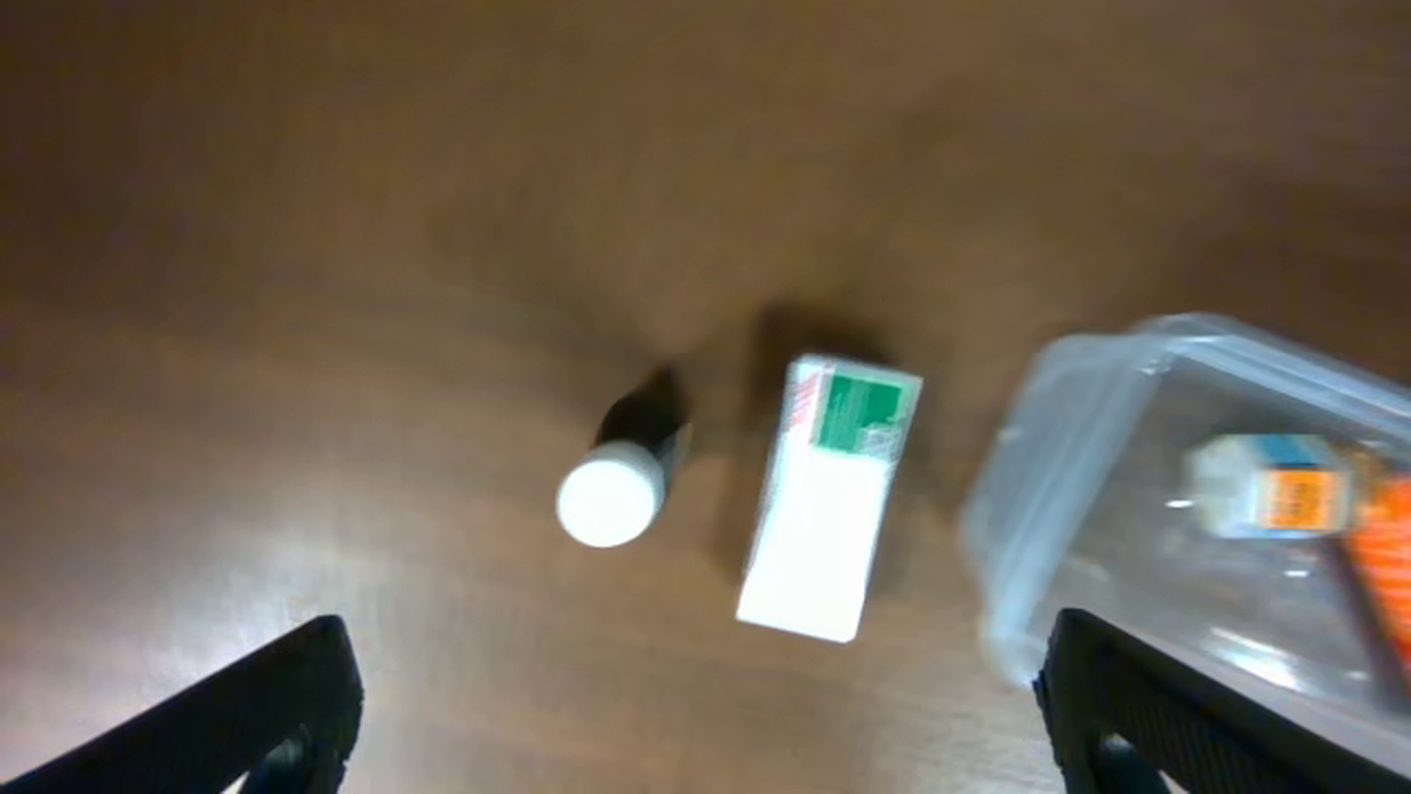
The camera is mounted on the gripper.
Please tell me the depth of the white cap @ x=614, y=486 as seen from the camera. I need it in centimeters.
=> 22.5 centimeters
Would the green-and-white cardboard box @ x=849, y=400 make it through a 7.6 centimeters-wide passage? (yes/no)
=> yes
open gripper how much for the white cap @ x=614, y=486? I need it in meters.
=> 0.037 meters
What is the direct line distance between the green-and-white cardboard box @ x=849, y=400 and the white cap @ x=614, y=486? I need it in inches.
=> 4.6 inches
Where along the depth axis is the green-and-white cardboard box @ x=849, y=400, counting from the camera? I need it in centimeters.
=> 29.6 centimeters
